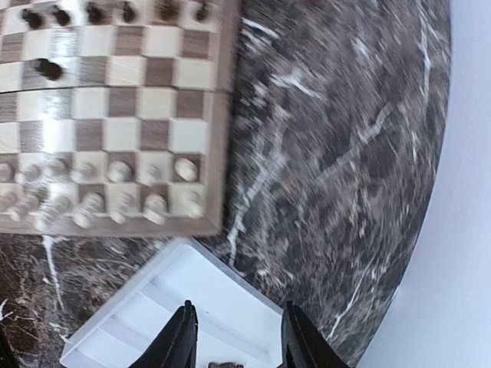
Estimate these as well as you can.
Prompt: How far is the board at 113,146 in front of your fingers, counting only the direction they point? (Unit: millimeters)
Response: 147 millimetres.

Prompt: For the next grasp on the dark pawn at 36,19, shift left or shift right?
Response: Left.

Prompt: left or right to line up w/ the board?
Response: Left.

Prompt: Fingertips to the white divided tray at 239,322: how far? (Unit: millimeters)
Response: 284 millimetres.

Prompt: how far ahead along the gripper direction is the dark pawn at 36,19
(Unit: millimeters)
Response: 148 millimetres.

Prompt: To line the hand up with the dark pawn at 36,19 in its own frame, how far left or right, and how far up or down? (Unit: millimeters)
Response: 189 millimetres to the left; 157 millimetres up.

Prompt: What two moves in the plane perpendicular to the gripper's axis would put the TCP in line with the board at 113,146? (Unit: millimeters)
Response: 113 millimetres to the left; 25 millimetres up.

